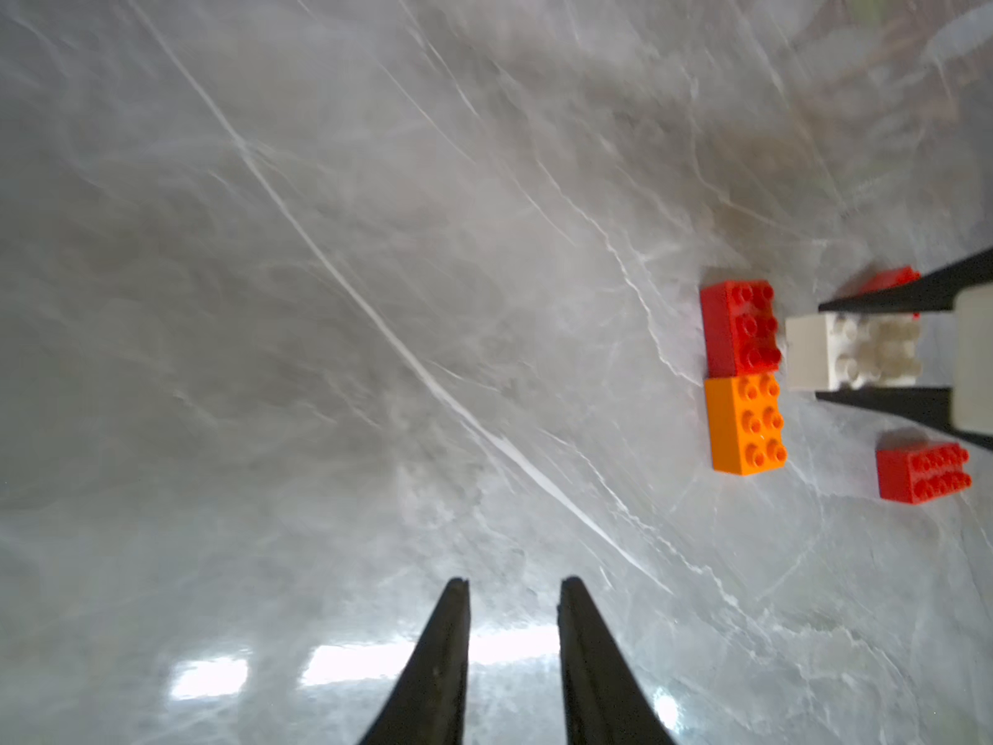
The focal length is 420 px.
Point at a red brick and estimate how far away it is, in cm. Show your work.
Position in the image: (740, 326)
Endpoints: (736, 281), (745, 374)
Span in pixels = sqrt((745 - 736)^2 + (374 - 281)^2) = 93 px
True span ≈ 4.6 cm
Depth = focal length * true span / span in pixels = 420 * 4.6 / 93 = 20.8 cm
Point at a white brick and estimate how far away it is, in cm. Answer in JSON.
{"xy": [835, 353], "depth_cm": 18.1}
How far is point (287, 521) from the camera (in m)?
0.155
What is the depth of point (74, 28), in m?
0.141
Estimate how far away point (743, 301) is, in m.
0.218
